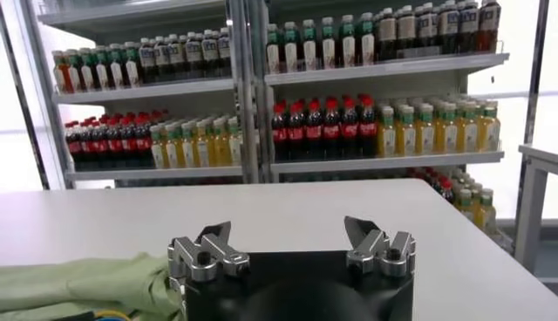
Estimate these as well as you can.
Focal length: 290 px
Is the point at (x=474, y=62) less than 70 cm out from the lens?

no

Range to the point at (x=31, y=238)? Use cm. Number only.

53.5

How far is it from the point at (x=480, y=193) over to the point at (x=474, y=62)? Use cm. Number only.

49.7

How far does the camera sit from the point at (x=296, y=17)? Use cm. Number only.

136.6

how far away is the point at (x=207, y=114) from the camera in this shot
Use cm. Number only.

151.6

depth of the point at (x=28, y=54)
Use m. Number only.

1.972

